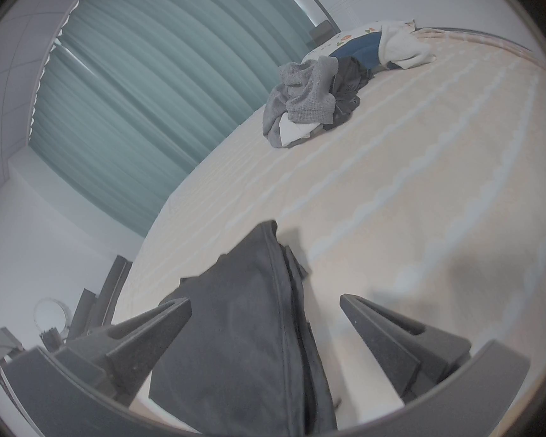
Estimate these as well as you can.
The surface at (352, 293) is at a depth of 12.3 cm.
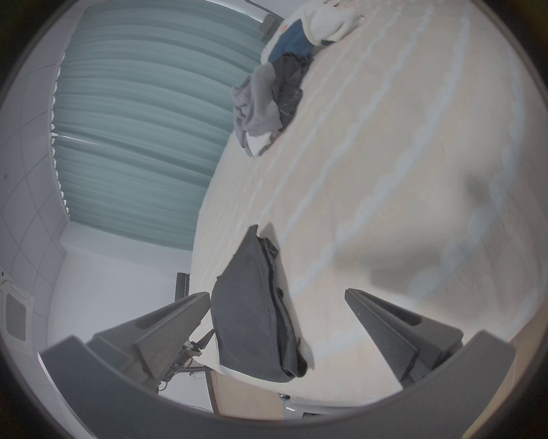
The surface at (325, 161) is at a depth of 17.6 cm.
